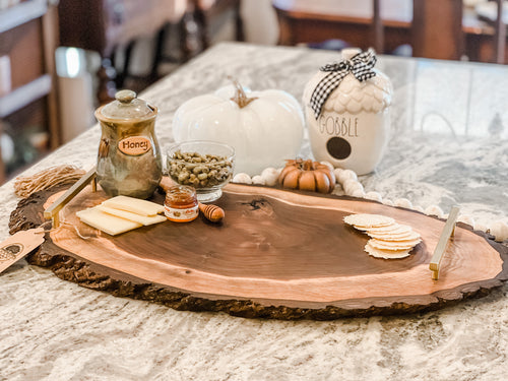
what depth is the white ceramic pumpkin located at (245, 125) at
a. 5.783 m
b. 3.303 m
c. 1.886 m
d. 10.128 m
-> c.
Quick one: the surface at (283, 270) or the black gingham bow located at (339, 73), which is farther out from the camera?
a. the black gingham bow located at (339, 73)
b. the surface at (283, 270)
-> a.
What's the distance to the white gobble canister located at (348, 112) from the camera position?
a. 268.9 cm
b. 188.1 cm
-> b.
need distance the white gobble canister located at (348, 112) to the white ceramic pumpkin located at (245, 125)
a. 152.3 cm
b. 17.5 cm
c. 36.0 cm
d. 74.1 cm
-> b.
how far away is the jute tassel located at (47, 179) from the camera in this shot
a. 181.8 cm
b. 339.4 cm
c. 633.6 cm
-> a.
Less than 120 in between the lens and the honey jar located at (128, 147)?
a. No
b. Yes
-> b.
